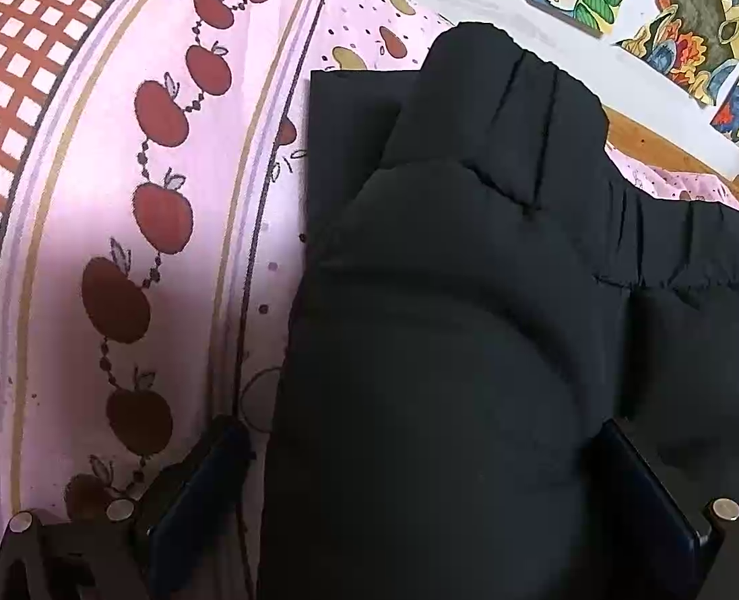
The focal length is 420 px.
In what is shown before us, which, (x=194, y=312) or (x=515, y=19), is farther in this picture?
(x=515, y=19)

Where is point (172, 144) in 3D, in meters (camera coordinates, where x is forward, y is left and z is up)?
(0.087, 0.048, 0.036)

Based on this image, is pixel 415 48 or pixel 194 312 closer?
pixel 194 312

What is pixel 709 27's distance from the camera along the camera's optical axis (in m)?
0.359

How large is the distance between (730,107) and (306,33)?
29.53 inches

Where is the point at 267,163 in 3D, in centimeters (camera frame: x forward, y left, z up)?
(10.6, 2.8, 3.6)

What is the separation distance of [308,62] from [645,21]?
0.561 m

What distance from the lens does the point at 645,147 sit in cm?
46.8

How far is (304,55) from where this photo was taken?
5.10 inches

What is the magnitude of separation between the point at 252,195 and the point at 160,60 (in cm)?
4.8

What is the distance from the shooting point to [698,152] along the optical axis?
0.531m

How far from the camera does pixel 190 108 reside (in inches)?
3.63

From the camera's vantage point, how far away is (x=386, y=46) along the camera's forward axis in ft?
0.560

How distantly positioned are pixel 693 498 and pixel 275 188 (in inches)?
4.97

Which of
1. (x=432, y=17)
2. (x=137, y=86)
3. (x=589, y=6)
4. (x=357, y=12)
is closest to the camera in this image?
(x=137, y=86)

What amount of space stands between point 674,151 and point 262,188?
2.086 feet

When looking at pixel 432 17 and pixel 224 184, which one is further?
pixel 432 17

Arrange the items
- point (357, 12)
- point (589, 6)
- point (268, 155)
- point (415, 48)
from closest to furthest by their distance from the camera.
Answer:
point (268, 155)
point (357, 12)
point (415, 48)
point (589, 6)

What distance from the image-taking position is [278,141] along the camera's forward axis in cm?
11.2

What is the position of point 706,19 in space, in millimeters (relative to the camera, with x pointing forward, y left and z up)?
(352, -478, 426)

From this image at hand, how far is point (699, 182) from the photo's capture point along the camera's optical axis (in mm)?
369

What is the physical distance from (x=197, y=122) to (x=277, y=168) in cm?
2.6

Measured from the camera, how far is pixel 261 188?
103mm
